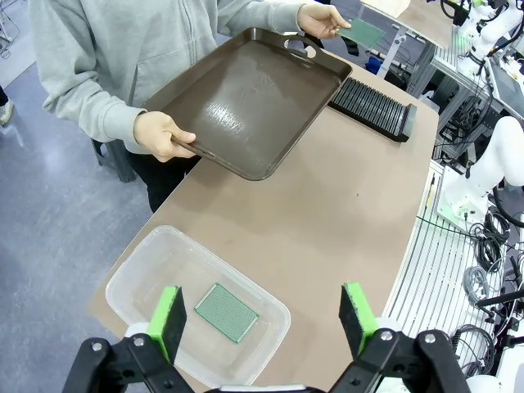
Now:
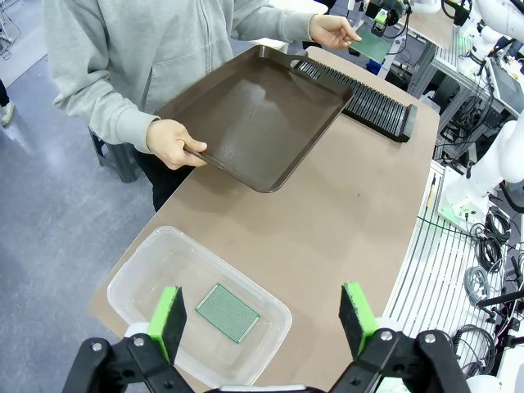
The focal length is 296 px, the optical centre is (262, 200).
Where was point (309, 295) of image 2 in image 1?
[308, 294]
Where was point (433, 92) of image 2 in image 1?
[432, 92]
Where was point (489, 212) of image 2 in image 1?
[488, 212]
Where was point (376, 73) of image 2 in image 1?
[375, 72]
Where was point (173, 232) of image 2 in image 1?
[172, 232]
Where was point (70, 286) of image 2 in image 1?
[69, 286]
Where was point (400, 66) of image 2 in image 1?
[399, 66]
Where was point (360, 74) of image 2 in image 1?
[359, 74]
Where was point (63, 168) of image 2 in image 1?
[62, 167]
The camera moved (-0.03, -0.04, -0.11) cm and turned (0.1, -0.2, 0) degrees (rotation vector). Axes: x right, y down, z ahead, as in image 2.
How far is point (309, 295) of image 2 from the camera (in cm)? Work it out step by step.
Same point in image 1: (308, 294)
Lens distortion: small
Corrected for the turn = (308, 294) rotated by (-0.1, 0.2, 0) degrees = (309, 295)
Disparity in x = 309 - 309 = 0 px, too small to triangulate
Depth by eye ≈ 64.1 cm
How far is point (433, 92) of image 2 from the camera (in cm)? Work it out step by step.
Same point in image 1: (432, 92)
Lens distortion: too large to triangulate
Depth by eye ≈ 200.2 cm
